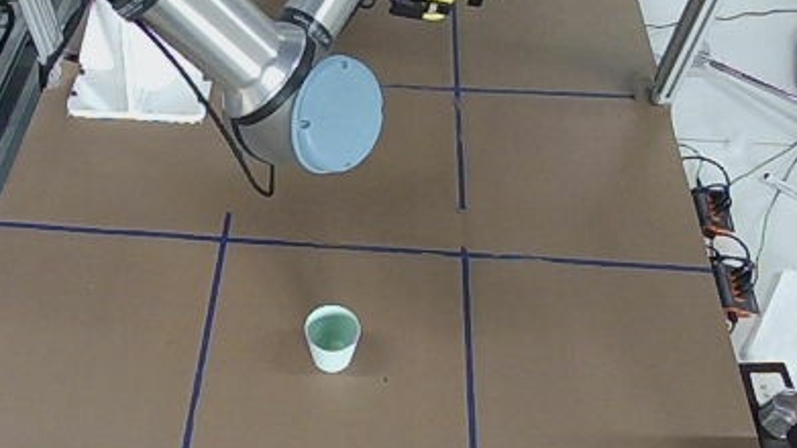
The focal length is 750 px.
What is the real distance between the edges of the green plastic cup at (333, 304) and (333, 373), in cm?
10.2
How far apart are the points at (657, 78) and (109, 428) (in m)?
1.15
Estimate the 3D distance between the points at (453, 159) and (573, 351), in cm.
41.4
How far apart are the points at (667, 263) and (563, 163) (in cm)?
25.6
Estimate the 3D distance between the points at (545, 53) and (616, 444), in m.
0.83
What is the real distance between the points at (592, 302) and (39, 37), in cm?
109.1
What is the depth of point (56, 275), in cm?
121.2
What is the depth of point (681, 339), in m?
1.15
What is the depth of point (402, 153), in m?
1.37
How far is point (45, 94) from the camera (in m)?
1.45
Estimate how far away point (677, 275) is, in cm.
121.2
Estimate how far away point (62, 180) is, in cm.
132.6
